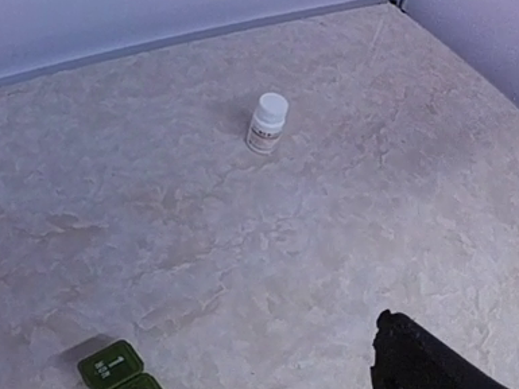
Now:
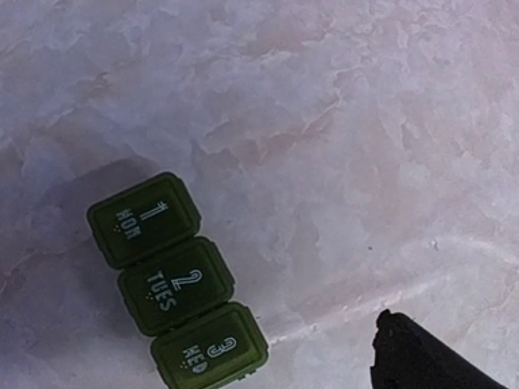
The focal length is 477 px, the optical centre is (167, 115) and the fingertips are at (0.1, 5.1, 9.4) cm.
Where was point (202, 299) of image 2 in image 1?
out of view
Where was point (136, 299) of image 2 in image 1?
out of view
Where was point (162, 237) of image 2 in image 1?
[122, 376]
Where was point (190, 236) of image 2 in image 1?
[139, 373]
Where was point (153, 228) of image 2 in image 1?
[116, 371]
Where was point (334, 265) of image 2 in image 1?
[231, 386]
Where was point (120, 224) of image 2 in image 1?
[97, 370]
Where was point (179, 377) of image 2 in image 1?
out of view
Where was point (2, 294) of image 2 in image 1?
out of view
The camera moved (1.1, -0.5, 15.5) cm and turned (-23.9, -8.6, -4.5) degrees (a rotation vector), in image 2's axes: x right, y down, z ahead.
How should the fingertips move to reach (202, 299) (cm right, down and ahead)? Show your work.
Match in image 1: out of view, so can't triangulate
Estimated depth ≈ 17.3 cm
Right of the camera ≈ 1.3 cm
Down from the camera ≈ 7.1 cm
Offset = (right, down, depth) - fingertips = (1.3, 7.1, 17.3) - (0.1, 5.1, 9.4) = (1.2, 2.0, 7.9) cm
Is that point where the fingertips would close? no
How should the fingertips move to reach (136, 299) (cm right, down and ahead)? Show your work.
Match in image 1: out of view, so can't triangulate
Estimated depth ≈ 17.3 cm
Right of the camera ≈ -1.2 cm
Down from the camera ≈ 7.1 cm
Offset = (right, down, depth) - fingertips = (-1.2, 7.1, 17.3) - (0.1, 5.1, 9.4) = (-1.3, 2.0, 7.9) cm
Is that point where the fingertips would close? no
